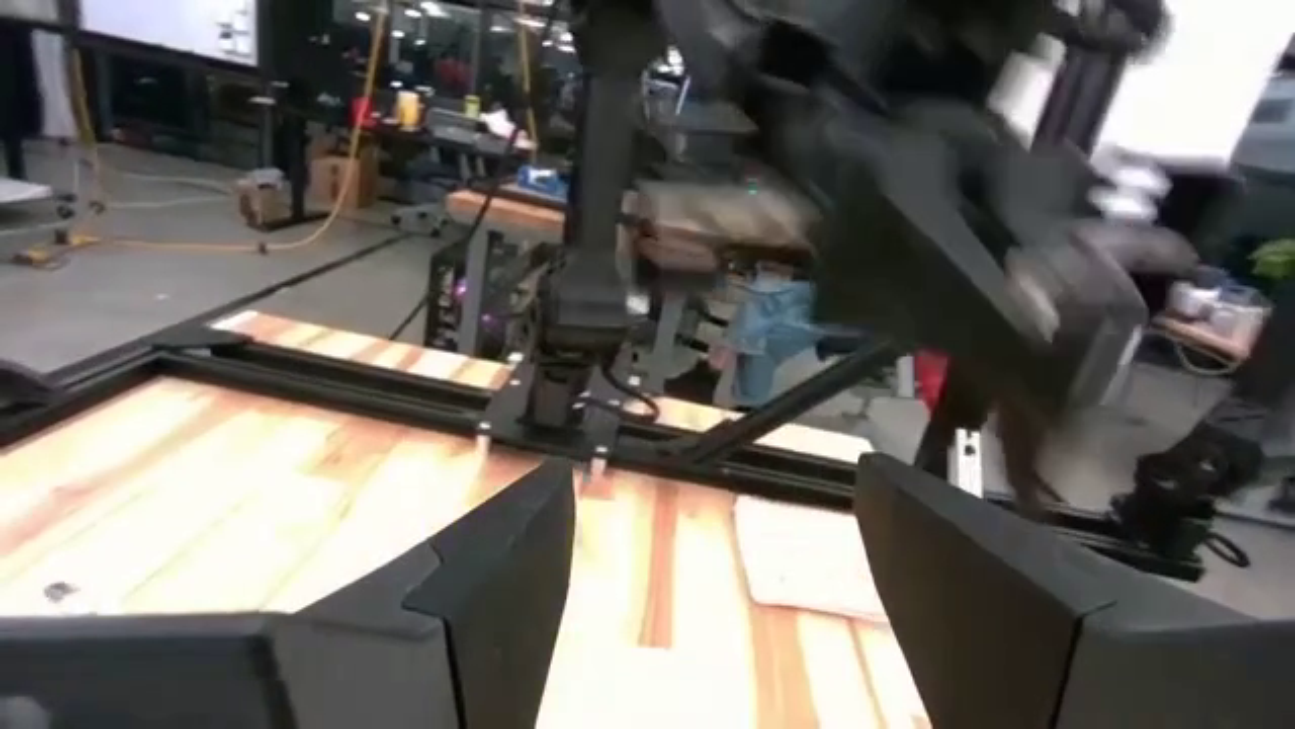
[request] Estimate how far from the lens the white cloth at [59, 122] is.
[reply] 365.6 centimetres.
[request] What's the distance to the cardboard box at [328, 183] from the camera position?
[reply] 451.7 centimetres.
